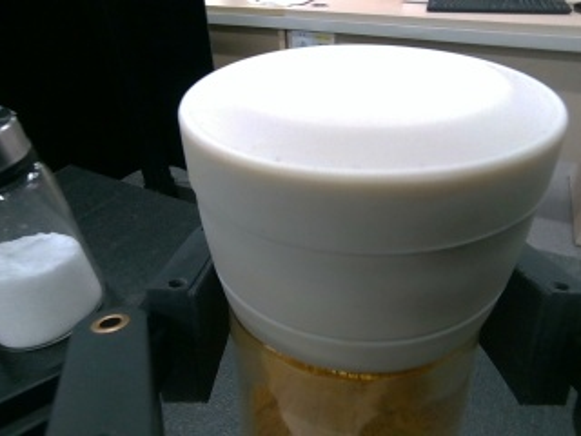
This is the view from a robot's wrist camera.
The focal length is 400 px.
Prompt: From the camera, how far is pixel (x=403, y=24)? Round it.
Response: roughly 142 cm

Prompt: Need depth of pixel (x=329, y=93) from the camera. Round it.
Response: roughly 6 cm

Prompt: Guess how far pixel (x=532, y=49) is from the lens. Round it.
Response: roughly 132 cm

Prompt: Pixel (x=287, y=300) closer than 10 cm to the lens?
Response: yep

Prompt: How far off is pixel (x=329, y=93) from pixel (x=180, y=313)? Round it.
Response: roughly 5 cm

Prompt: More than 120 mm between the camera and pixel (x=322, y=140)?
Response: nope

